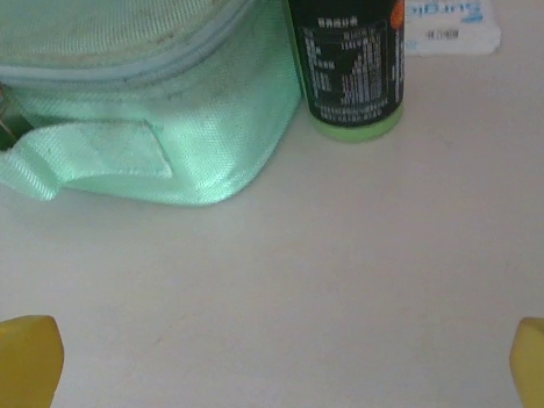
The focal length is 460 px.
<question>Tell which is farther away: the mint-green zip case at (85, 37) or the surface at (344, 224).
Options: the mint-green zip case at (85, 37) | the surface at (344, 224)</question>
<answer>the surface at (344, 224)</answer>
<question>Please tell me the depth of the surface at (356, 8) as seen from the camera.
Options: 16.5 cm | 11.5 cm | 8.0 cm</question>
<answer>16.5 cm</answer>
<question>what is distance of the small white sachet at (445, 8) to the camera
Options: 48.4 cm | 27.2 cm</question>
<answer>27.2 cm</answer>
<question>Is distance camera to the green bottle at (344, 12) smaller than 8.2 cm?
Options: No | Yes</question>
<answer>No</answer>
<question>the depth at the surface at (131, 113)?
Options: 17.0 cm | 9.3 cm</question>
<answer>17.0 cm</answer>
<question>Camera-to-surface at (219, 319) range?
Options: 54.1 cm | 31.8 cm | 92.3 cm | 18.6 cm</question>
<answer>18.6 cm</answer>
